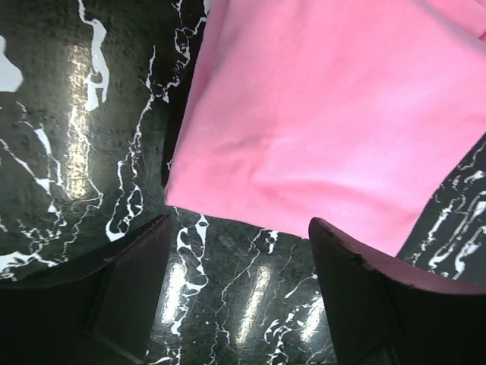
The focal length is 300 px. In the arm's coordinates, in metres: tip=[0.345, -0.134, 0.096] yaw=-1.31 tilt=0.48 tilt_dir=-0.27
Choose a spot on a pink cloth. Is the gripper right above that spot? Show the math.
Pink cloth: pixel (332, 110)
Spot straight below the gripper: (220, 179)
Gap right in the image ~ 0.076 m
Gap up in the image ~ 0.043 m
Image right, in the arm's axes = (cos(yaw), sin(yaw)) = (cos(-1.31), sin(-1.31)) = (0.258, -0.966)
Image up, in the arm's axes = (-sin(yaw), cos(yaw)) = (0.966, 0.258)
Move = gap right * image right + gap up * image up = 0.076 * (0.258, -0.966) + 0.043 * (0.966, 0.258) = (0.061, -0.062) m
Target = tip + move = (0.345, -0.134) + (0.061, -0.062) = (0.406, -0.196) m
Length of the move = sqrt(0.061**2 + (-0.062)**2) = 0.087 m
Lined up (within 0.02 m)? 0.087 >= 0.02, so no
